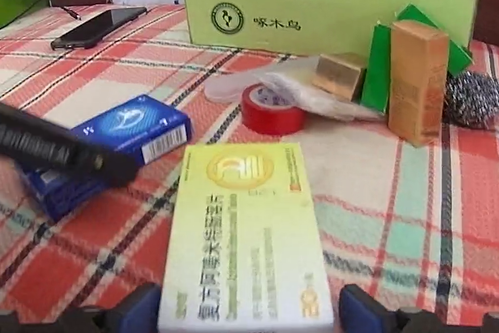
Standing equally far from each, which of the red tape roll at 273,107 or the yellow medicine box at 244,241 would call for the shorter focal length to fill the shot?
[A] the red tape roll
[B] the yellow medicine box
B
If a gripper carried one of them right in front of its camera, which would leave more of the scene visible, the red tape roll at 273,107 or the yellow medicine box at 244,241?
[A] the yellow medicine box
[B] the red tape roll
B
